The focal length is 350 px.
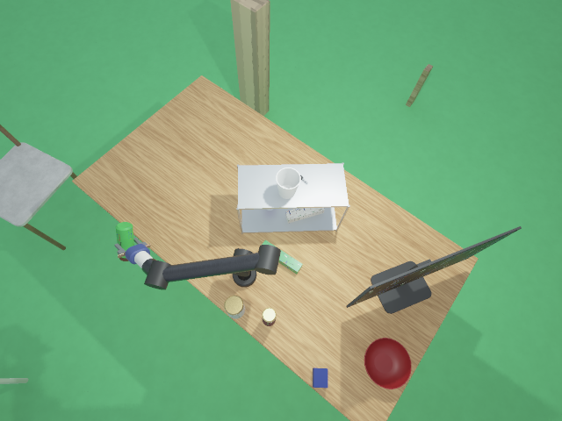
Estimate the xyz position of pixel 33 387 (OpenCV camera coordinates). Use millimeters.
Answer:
(-1418, 1015, 2015)

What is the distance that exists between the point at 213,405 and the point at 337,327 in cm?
107.3

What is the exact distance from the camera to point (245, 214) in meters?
1.592

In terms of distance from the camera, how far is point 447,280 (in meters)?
1.508

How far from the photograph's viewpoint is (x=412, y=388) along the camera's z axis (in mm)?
2084

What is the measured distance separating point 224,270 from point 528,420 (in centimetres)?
209.3

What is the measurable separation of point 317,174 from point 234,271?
1.659ft

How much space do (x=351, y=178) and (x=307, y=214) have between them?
1.038 feet

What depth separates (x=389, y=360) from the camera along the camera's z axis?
1363mm

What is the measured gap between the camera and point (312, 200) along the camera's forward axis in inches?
53.21

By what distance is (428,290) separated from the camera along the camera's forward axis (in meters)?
1.476

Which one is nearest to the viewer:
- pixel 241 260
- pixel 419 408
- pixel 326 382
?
pixel 241 260

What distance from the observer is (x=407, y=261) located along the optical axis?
152.7 cm

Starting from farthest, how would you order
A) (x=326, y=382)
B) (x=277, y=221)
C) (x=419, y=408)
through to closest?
1. (x=419, y=408)
2. (x=277, y=221)
3. (x=326, y=382)

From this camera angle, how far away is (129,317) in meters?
2.194

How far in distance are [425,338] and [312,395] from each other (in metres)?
0.944

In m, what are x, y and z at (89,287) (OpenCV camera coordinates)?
(-1.235, 0.495, 2.261)

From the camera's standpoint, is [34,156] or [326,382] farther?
[34,156]

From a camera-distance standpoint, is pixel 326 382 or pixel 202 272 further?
pixel 326 382

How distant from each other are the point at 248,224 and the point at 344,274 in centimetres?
47.0

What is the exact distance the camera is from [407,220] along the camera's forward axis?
1619 millimetres

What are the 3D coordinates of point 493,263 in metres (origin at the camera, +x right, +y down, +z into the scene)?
(1.472, 0.367, 2.427)

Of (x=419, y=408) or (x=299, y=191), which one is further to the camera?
(x=419, y=408)
